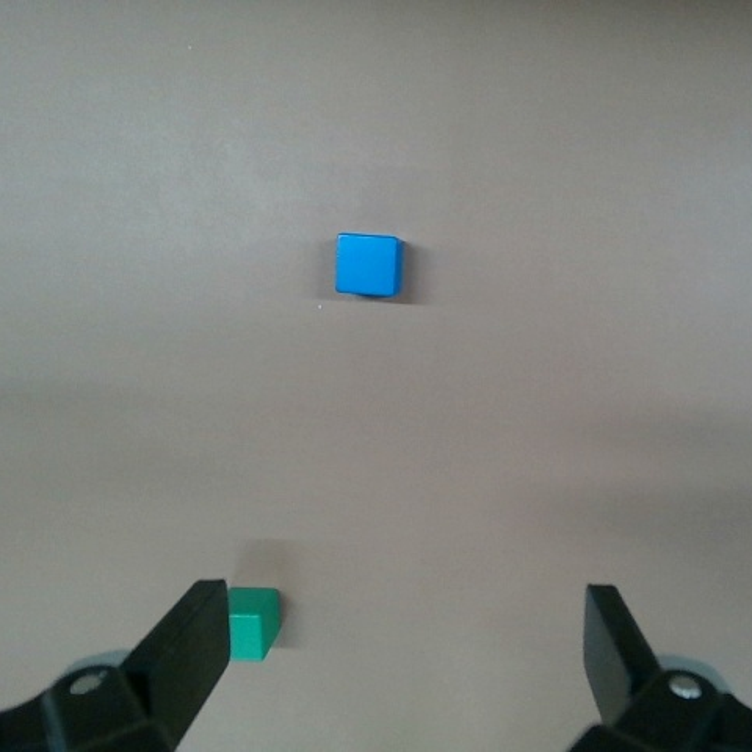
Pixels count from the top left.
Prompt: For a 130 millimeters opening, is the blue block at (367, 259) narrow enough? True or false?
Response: True.

